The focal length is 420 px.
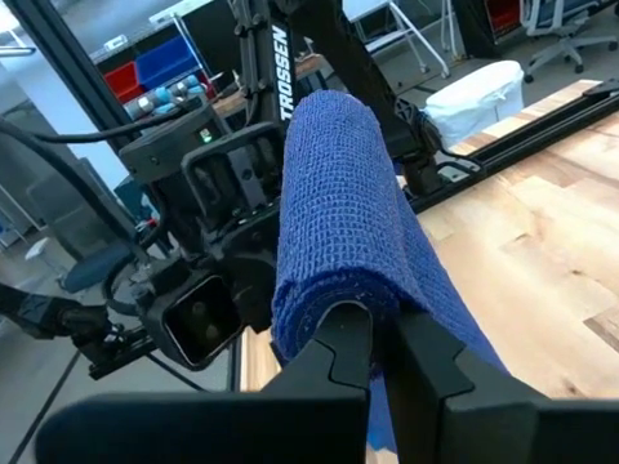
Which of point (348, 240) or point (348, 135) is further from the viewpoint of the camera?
point (348, 135)

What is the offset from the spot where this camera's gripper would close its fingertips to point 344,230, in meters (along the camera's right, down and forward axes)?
(-0.009, -0.019, -0.008)

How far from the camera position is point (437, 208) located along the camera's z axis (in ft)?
2.114

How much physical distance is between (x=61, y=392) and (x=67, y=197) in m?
1.219

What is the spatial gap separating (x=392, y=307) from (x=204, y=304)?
18.4 centimetres

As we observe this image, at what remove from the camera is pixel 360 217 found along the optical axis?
10.5 cm

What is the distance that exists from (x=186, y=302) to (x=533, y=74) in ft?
12.512

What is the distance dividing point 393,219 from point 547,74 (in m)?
3.767

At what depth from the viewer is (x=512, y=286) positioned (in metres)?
0.439

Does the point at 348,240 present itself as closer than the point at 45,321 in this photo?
Yes

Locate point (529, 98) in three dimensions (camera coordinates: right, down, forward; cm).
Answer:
(161.0, -97.7, 293.3)

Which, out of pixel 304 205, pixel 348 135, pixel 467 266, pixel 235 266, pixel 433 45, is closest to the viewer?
pixel 304 205

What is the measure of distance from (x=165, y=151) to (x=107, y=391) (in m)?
2.484

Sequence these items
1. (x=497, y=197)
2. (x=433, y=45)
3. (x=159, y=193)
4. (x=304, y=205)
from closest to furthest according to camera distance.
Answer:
(x=304, y=205) → (x=159, y=193) → (x=497, y=197) → (x=433, y=45)

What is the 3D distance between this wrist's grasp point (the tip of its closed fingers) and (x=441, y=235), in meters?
0.500

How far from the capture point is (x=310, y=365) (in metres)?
0.066

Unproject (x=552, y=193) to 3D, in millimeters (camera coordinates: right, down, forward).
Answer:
(325, -51, 534)

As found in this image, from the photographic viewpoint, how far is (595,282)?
1.275ft

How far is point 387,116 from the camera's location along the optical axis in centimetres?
57.2

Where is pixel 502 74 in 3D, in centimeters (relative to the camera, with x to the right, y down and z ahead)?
(87.4, -71.6, 182.4)

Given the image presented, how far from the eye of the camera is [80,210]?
2.845m

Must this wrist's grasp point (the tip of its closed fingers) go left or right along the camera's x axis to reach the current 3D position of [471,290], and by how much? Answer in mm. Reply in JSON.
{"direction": "right", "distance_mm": 167}

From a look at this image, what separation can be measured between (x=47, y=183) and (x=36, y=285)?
1041mm

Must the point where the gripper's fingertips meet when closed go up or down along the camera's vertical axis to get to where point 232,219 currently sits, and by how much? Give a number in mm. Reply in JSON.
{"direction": "up", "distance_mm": 26}

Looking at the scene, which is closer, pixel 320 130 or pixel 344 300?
pixel 344 300

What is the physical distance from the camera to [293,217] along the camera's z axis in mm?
114

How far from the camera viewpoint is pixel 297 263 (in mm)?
98
